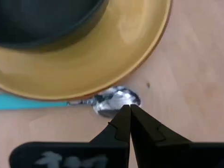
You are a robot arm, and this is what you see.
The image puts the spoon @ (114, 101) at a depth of seventeen centimetres.
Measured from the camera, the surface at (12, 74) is eighteen centimetres away.
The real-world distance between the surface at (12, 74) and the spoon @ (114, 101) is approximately twelve centimetres.
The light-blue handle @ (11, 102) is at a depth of eighteen centimetres.
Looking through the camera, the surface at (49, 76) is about eighteen centimetres away.
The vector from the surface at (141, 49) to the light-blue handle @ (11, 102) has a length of sixteen centimetres.
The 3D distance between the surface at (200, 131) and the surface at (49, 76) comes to nineteen centimetres.
